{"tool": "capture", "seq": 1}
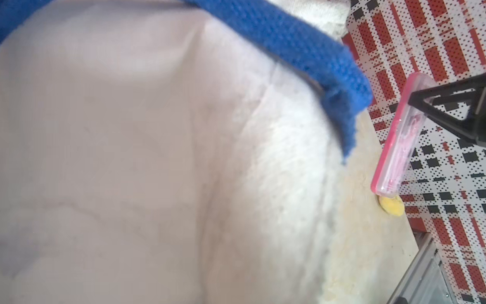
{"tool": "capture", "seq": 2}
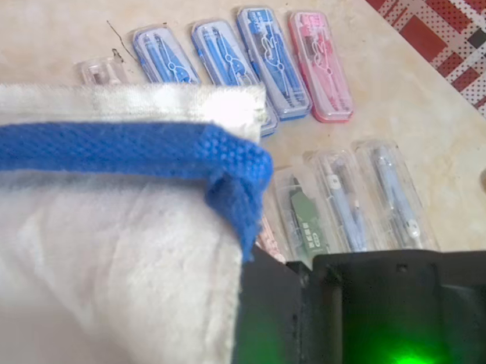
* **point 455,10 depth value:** 65.2 centimetres
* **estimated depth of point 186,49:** 49.7 centimetres
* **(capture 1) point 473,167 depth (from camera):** 60.1 centimetres
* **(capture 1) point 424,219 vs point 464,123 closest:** point 464,123
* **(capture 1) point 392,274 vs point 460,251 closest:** point 392,274
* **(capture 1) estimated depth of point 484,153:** 58.1 centimetres
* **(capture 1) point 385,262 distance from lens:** 57.4 centimetres
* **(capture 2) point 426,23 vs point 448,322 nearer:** point 448,322
